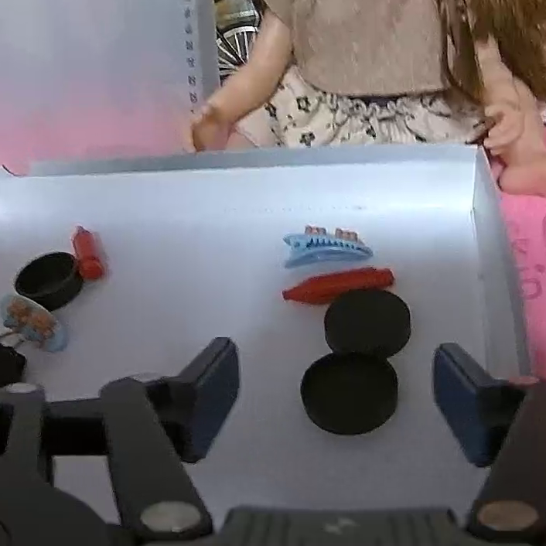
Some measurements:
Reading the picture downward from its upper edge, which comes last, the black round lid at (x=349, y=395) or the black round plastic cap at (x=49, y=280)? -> the black round lid
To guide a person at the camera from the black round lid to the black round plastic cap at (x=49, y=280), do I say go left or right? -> left
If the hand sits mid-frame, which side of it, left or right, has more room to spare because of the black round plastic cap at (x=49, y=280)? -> right
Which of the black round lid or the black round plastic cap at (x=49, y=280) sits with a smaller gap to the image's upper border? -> the black round plastic cap
